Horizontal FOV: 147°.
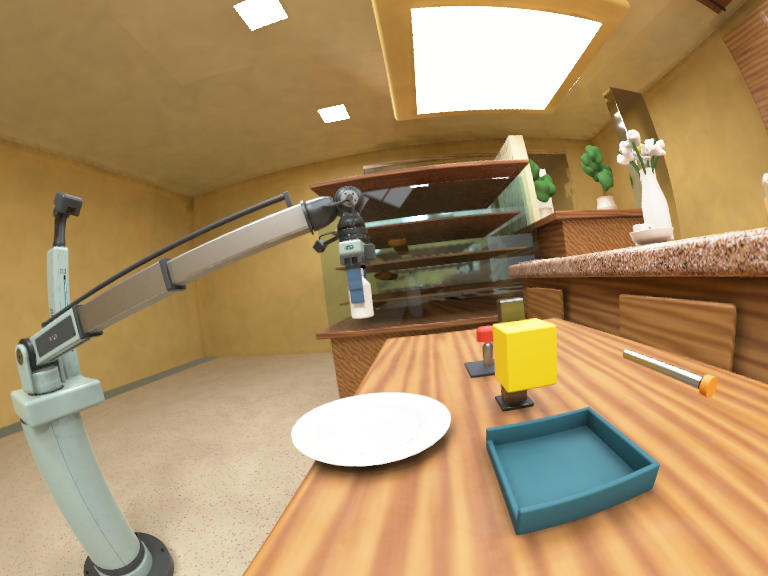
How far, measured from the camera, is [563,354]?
68.6 centimetres

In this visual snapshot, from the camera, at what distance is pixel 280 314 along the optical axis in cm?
522.5

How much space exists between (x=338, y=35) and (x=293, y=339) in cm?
469.6

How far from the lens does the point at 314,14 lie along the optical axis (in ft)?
5.765

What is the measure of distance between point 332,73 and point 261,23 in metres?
1.088

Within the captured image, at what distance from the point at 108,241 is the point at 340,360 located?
13.991ft

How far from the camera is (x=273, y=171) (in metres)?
5.138

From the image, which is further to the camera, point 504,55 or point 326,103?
point 326,103

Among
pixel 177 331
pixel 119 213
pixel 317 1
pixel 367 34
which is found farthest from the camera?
pixel 177 331

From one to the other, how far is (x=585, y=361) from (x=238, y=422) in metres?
2.692

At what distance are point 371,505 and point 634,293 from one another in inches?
44.72

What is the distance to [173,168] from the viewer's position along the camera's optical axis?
12.883 feet

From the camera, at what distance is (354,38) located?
2156 mm

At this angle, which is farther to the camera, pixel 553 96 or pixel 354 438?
pixel 553 96

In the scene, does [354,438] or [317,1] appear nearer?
[354,438]

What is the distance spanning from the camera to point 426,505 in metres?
0.260

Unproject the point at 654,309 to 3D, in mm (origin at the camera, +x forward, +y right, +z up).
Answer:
(685, 868, -69)

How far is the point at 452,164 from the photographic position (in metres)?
2.221

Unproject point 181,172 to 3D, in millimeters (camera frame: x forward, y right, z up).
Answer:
(4162, -3553, 2027)

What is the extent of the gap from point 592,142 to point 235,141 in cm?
630.9

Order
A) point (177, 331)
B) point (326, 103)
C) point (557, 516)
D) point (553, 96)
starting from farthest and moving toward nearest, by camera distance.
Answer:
point (177, 331) → point (326, 103) → point (553, 96) → point (557, 516)

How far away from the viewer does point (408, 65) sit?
6.887ft

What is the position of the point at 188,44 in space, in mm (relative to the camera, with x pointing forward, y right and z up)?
(1652, -1764, 2197)
